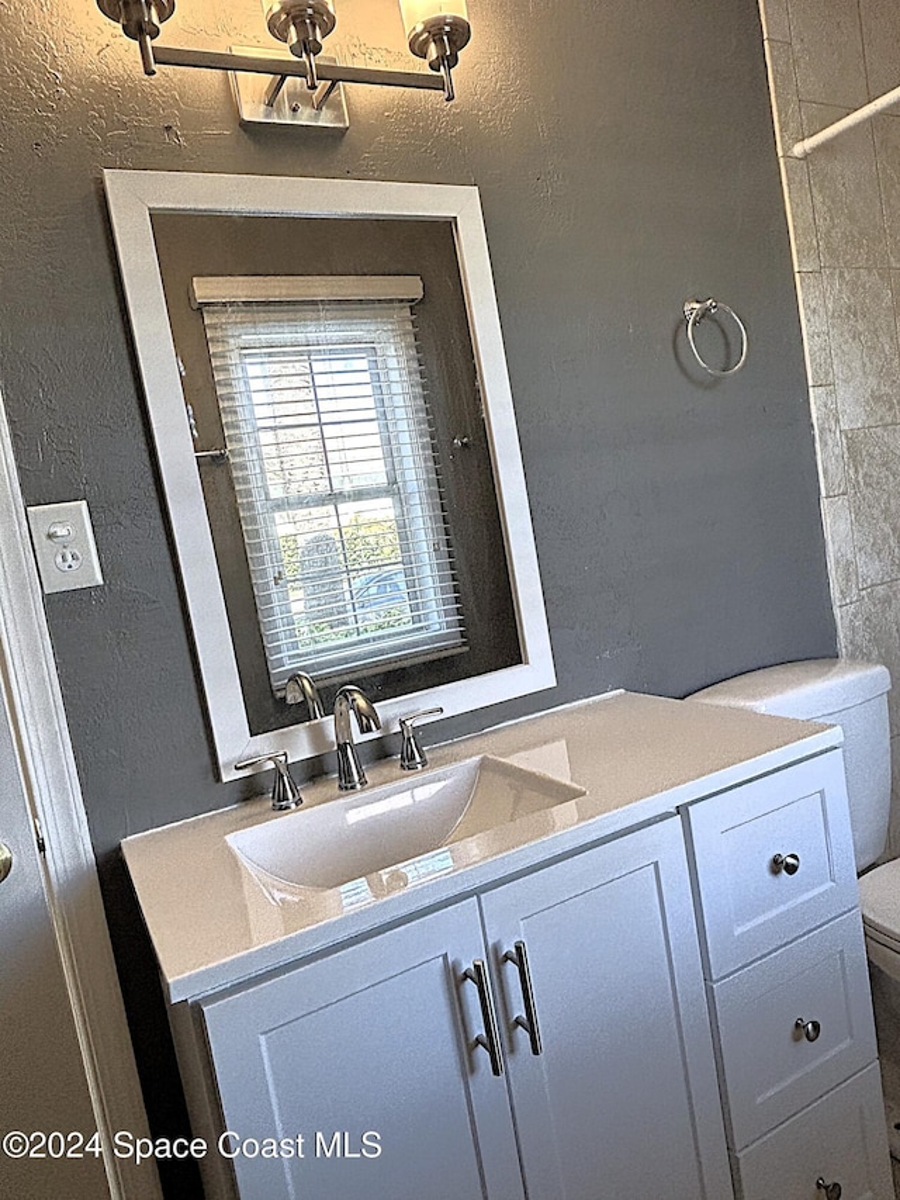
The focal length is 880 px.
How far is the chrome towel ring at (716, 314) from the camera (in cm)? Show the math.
Endpoints: (712, 297), (712, 378)
True span ≈ 16.2 cm
Apparent span = 378 − 297 = 81 px
Distance from the camera = focal length × true span ÷ apparent span = 880 × 16.2 ÷ 81 = 176.0 cm
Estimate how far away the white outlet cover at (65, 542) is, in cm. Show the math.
Endpoints: (56, 503), (74, 591)
True span ≈ 12.9 cm
Apparent span = √((74 − 56)² + (591 − 503)²) = 90 px
Distance from the camera = focal length × true span ÷ apparent span = 880 × 12.9 ÷ 90 = 126.1 cm
